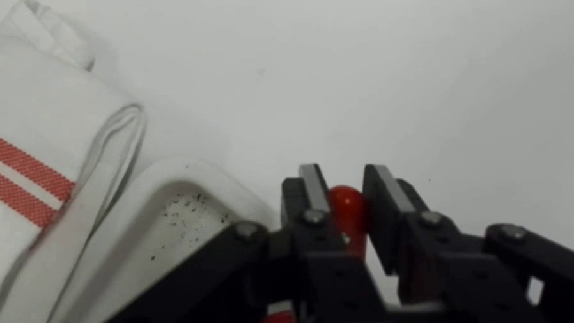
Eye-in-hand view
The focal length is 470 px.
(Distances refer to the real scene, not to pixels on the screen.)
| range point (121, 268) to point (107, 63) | 11.8 cm |
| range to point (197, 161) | 22.6 cm |
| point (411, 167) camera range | 25.2 cm |
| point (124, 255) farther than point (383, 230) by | 8.7 cm |
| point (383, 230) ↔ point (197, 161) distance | 10.6 cm |
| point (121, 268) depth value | 24.5 cm |
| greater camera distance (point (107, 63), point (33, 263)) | point (107, 63) |
